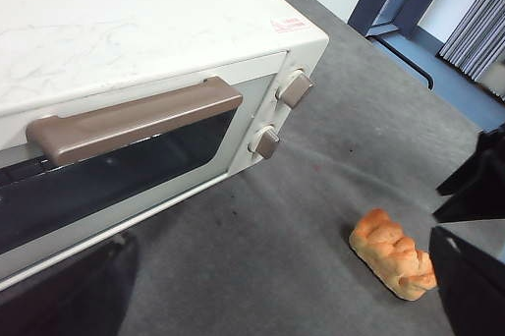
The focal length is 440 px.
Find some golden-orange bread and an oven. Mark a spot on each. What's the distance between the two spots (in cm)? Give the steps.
Golden-orange bread: at (394, 253), depth ≈ 47.5 cm
Oven: at (111, 27), depth ≈ 28.1 cm
Gap across the image ≈ 29.7 cm
Depth gap = 47.5 − 28.1 = 19.4 cm
Distance = √(gap across the image² + depth gap²) = √(29.7² + 19.4²) = 35.5 cm
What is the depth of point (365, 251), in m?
0.492
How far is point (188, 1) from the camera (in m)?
0.345
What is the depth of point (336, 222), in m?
0.537
